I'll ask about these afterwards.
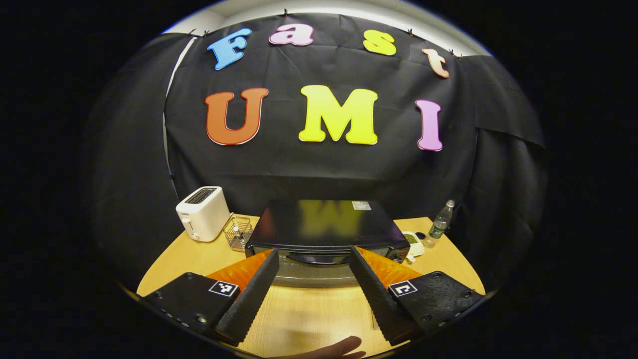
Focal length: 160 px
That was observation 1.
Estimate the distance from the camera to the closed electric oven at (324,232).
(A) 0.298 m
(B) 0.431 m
(A) 0.298 m
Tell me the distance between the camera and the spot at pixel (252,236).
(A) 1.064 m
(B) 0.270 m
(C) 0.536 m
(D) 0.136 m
(B) 0.270 m
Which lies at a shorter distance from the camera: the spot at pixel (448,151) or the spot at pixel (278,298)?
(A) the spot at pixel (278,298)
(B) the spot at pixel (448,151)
(A) the spot at pixel (278,298)
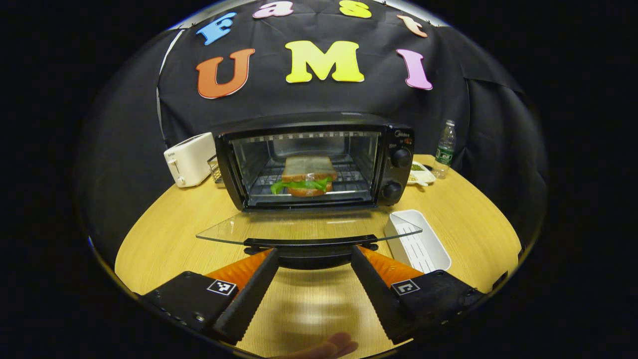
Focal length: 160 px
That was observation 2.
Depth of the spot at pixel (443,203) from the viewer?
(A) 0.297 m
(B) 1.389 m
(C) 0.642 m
(A) 0.297 m
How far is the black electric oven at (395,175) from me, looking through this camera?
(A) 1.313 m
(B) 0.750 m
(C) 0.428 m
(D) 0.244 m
(D) 0.244 m
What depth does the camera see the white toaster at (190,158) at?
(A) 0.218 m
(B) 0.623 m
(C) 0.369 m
(C) 0.369 m
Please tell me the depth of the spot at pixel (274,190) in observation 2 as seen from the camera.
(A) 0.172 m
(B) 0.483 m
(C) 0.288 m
(C) 0.288 m
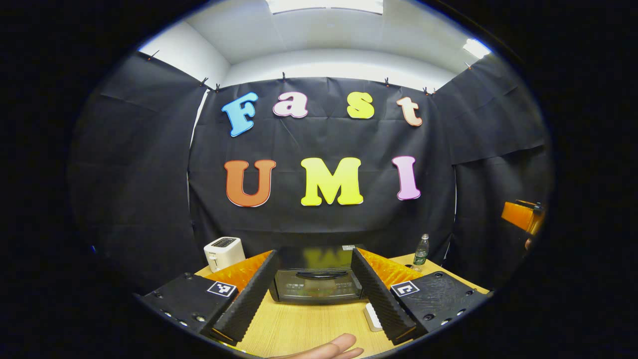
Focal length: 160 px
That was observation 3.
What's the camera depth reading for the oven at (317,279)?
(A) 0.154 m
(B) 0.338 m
(B) 0.338 m
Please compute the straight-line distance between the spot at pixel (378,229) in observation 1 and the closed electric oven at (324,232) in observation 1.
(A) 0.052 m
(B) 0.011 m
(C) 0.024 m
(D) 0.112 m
(D) 0.112 m
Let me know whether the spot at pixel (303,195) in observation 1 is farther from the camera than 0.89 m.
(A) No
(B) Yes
(A) No
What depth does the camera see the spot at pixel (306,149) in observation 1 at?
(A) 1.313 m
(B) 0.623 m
(B) 0.623 m
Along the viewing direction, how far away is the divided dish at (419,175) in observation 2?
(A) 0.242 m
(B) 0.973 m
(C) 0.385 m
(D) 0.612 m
(C) 0.385 m
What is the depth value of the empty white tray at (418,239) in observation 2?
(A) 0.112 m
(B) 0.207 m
(B) 0.207 m
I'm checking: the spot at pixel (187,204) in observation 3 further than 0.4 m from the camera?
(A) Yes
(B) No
(A) Yes
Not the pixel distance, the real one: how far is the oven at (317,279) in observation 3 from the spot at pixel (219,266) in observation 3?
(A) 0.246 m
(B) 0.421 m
(B) 0.421 m
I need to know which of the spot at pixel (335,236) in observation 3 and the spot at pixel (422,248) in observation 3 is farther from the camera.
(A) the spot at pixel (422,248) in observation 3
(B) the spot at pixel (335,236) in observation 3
(B) the spot at pixel (335,236) in observation 3
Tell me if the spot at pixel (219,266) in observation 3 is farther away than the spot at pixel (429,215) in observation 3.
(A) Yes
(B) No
(B) No
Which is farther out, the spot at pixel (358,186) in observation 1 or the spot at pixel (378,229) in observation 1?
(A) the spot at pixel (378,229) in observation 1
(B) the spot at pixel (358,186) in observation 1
(B) the spot at pixel (358,186) in observation 1
